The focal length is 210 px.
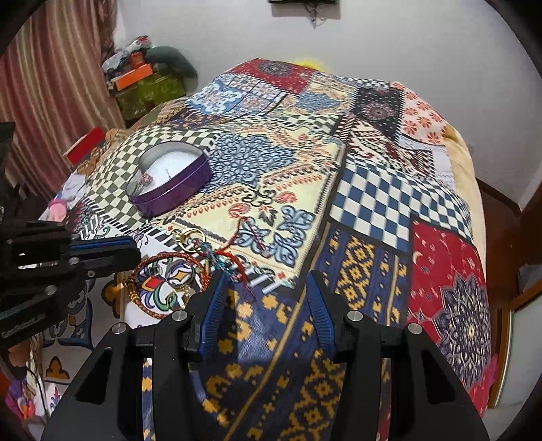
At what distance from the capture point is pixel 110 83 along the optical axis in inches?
40.73

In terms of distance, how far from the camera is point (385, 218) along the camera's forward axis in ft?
0.575

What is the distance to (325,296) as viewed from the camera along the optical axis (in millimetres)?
92

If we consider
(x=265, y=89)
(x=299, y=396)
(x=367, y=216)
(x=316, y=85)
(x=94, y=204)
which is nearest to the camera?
(x=299, y=396)

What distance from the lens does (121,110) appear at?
4.186ft

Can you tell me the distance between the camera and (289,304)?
0.395 ft

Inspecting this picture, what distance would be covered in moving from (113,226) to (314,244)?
0.730 ft

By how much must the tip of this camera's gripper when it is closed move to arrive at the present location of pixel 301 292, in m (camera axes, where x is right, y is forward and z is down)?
(0.023, -0.002, 0.007)

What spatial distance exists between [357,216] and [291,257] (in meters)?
0.077

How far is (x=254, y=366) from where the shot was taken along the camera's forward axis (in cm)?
9.4

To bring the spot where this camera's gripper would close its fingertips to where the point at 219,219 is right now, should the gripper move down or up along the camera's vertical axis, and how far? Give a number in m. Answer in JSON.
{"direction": "up", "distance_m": 0.040}

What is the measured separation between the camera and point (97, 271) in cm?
9.0

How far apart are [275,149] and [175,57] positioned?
5.065 feet

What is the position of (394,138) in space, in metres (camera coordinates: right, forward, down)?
(0.306, 0.393, -0.201)

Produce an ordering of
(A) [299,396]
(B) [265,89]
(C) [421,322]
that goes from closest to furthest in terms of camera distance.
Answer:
(A) [299,396] < (C) [421,322] < (B) [265,89]

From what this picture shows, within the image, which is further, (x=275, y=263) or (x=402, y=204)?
(x=402, y=204)

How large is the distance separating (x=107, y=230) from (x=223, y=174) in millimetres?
159

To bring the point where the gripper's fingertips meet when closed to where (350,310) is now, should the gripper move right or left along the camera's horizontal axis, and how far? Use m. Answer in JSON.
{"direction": "right", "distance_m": 0.037}

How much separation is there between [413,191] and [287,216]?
0.156 meters

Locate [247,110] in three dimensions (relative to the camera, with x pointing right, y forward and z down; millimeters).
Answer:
(-39, 436, -266)

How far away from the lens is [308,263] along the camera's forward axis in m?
0.144

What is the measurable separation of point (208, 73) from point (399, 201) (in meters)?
1.701

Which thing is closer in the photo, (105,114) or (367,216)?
(367,216)

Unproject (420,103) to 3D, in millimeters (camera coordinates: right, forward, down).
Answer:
(436, 386, -337)

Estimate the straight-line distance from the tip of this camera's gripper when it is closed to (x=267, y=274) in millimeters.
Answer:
7

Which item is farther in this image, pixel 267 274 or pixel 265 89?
pixel 265 89

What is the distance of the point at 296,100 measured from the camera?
0.477m
